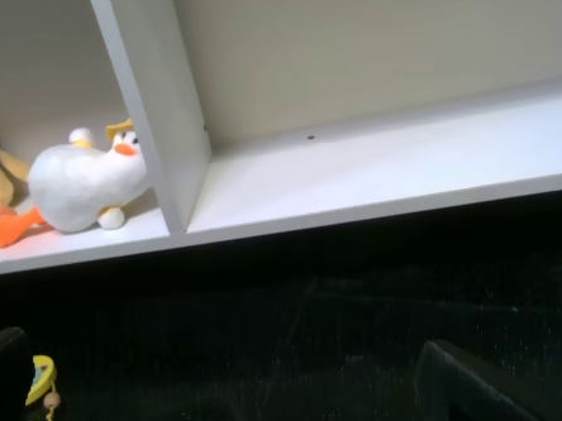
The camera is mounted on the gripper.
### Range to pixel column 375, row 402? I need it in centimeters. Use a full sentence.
Pixel column 375, row 402 has a depth from the camera of 26.7 cm.

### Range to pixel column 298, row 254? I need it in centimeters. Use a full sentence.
Pixel column 298, row 254 has a depth from the camera of 41.2 cm.

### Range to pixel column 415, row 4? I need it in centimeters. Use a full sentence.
Pixel column 415, row 4 has a depth from the camera of 44.5 cm.

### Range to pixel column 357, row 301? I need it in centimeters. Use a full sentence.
Pixel column 357, row 301 has a depth from the camera of 34.7 cm.

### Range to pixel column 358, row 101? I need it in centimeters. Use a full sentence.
Pixel column 358, row 101 has a depth from the camera of 48.5 cm.

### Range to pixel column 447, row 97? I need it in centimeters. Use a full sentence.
Pixel column 447, row 97 has a depth from the camera of 49.1 cm.

